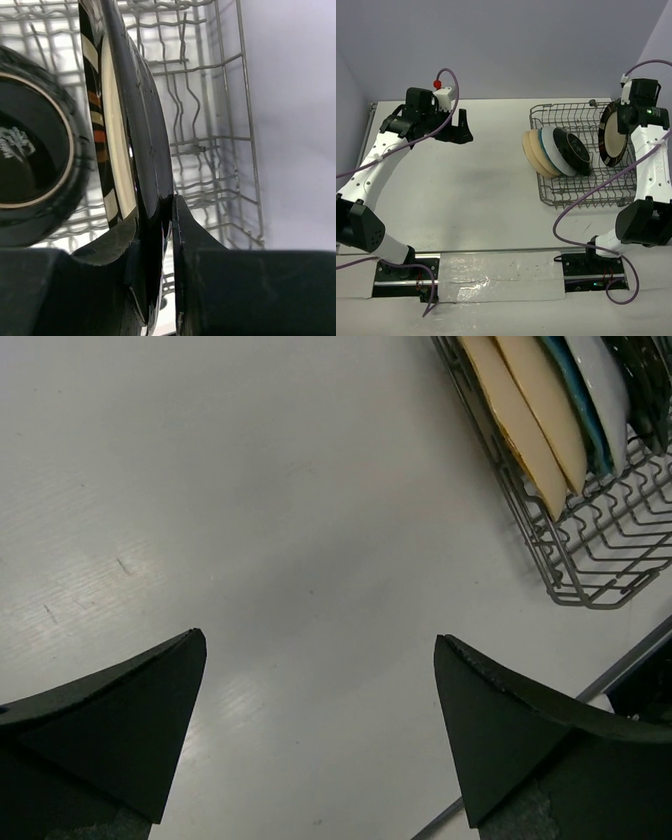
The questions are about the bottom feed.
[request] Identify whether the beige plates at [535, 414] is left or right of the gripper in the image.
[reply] right
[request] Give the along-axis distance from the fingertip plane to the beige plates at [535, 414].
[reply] around 198 mm
